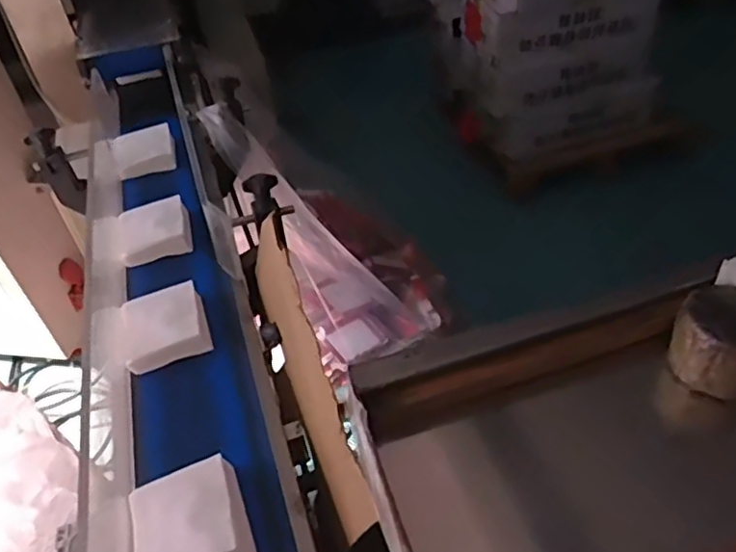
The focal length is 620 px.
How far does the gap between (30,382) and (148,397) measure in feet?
4.550

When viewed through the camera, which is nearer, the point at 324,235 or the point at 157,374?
the point at 157,374

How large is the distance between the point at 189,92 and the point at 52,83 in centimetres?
38.8

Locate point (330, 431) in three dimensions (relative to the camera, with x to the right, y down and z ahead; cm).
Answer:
(-3.6, 15.1, 61.8)

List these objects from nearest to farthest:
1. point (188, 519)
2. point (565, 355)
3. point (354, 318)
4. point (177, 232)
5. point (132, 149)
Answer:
point (188, 519)
point (565, 355)
point (177, 232)
point (132, 149)
point (354, 318)

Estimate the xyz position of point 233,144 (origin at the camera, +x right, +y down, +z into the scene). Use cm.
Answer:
(-23.5, -23.2, 108.1)

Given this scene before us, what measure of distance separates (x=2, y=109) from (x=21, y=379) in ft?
2.735

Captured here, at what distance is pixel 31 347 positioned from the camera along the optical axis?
186.0 centimetres

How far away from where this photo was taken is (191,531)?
57.7 centimetres

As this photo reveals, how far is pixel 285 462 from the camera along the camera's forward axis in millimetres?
652

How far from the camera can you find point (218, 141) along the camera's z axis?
107.7 centimetres

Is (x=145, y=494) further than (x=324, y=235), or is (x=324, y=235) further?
(x=324, y=235)

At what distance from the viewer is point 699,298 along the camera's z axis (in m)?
0.617

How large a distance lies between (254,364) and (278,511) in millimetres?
186

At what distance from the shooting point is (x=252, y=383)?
2.386 ft

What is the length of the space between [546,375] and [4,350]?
1.779 meters

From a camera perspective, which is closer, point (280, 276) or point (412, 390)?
point (412, 390)

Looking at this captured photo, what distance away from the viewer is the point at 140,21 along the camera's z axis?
2223mm

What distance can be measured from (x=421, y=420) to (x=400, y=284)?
1.159 m

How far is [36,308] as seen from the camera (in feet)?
5.432

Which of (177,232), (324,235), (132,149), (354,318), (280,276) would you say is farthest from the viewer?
(354,318)

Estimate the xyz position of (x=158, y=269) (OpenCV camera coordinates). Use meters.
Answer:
(-0.293, -0.010, 0.873)

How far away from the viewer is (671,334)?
66.4cm
